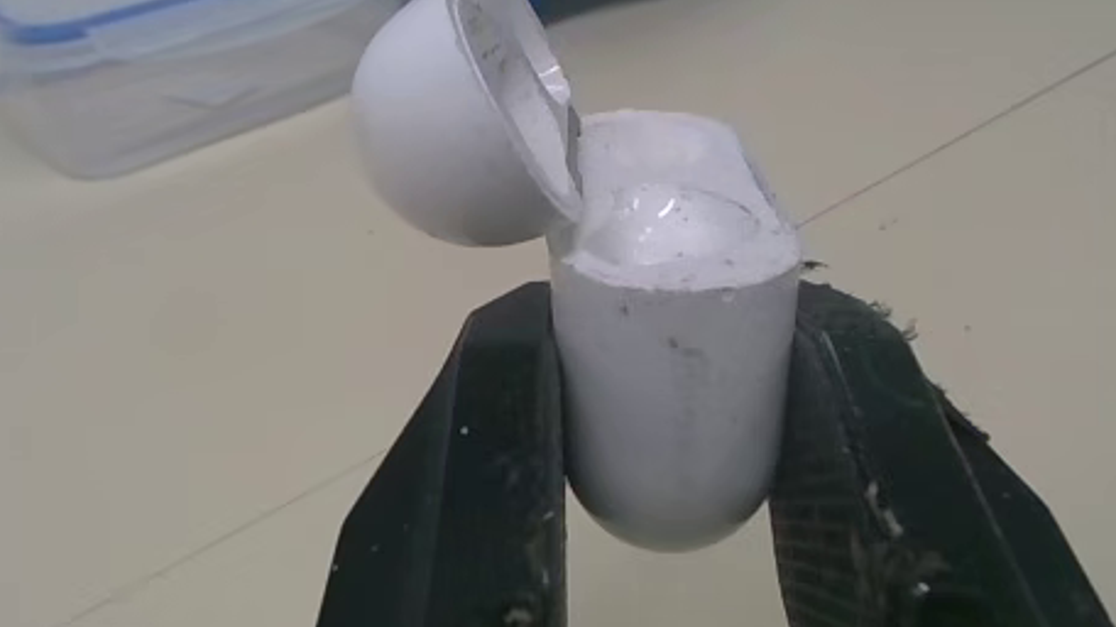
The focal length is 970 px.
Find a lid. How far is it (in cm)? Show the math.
Location: (468, 126)
Edge pixels: (411, 2), (519, 241)
Apparent size = sqrt((519 - 411)^2 + (241 - 2)^2) = 262 px
Physical size ≈ 2.0 cm
Distance from the camera = focal length * physical size / apparent size = 970 * 2.0 / 262 = 7.4 cm
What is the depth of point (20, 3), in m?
0.432
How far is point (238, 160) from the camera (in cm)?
45.1
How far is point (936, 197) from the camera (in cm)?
37.5
